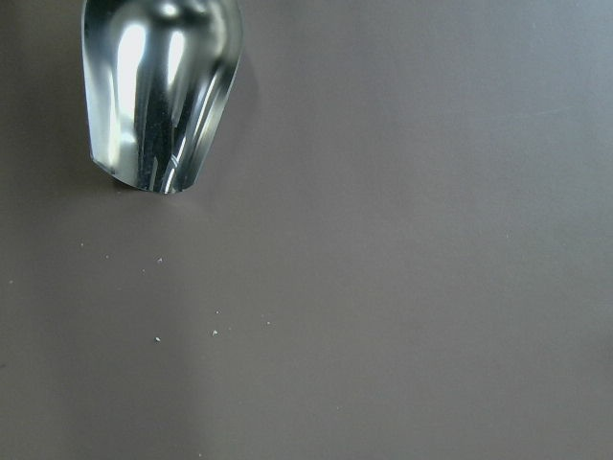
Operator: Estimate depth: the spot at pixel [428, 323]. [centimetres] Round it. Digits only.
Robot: 32
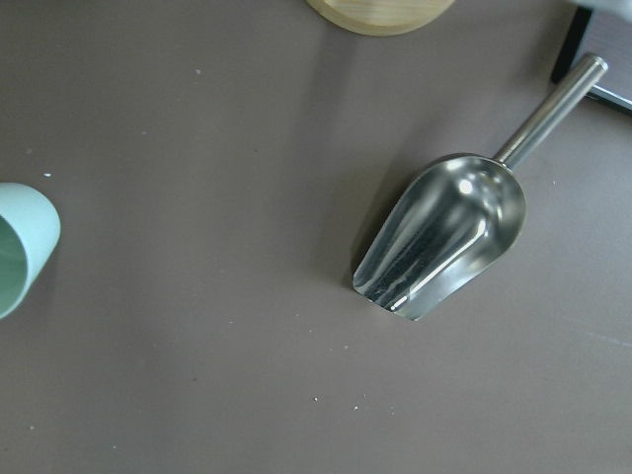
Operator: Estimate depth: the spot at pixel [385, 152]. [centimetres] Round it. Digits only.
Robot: 35
